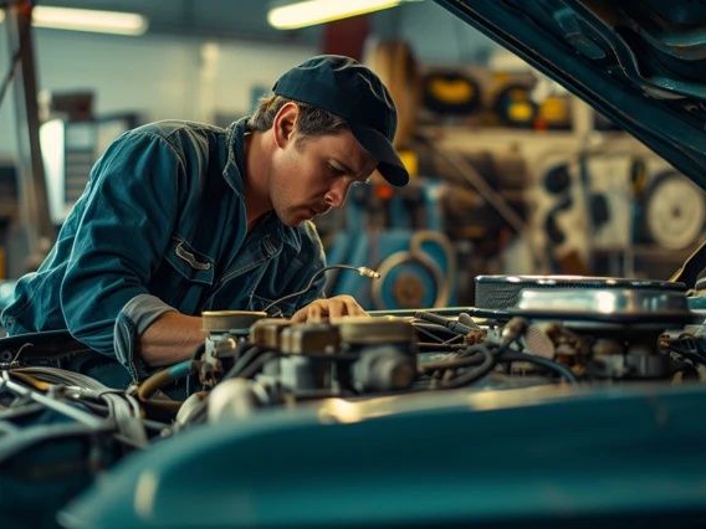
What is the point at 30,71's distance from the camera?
4783 mm

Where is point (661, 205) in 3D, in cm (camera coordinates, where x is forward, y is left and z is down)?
(997, -281, -54)

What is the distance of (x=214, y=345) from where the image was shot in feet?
5.45

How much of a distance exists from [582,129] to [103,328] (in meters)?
8.91

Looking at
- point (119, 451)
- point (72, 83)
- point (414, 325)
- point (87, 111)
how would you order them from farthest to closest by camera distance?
point (72, 83) > point (87, 111) > point (414, 325) > point (119, 451)

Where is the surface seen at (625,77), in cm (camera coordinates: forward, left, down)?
(222, -55, -38)

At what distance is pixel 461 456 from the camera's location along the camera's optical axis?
1.00 meters

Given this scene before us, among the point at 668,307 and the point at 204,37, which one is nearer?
the point at 668,307

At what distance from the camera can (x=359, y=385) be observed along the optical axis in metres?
1.41

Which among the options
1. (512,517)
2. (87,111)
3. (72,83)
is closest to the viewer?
(512,517)

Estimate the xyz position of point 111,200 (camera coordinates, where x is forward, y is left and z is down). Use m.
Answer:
(2.14, 0.48, -0.13)

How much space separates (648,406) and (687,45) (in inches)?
42.7

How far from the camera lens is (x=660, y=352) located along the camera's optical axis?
5.30 ft

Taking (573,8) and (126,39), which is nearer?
(573,8)

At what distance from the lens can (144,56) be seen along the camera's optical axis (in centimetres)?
1420

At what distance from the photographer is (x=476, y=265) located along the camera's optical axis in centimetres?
977

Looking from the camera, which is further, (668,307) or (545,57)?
(545,57)

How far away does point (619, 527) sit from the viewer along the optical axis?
99 cm

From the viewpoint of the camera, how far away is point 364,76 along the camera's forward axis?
7.46 ft

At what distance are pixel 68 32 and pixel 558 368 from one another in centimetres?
1318

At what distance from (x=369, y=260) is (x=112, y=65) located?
6.90 meters

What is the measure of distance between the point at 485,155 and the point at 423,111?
0.70 m

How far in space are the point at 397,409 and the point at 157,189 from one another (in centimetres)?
122
